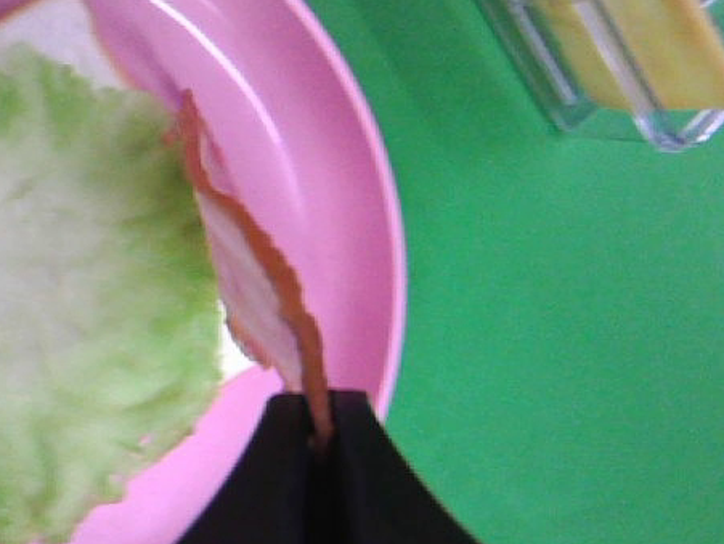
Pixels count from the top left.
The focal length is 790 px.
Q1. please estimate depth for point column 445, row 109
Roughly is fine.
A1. approximately 26 centimetres

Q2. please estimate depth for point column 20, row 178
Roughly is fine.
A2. approximately 18 centimetres

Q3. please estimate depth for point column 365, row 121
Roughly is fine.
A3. approximately 21 centimetres

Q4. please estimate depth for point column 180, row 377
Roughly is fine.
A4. approximately 20 centimetres

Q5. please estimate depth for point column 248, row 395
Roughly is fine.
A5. approximately 23 centimetres

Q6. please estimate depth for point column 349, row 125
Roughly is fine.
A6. approximately 21 centimetres

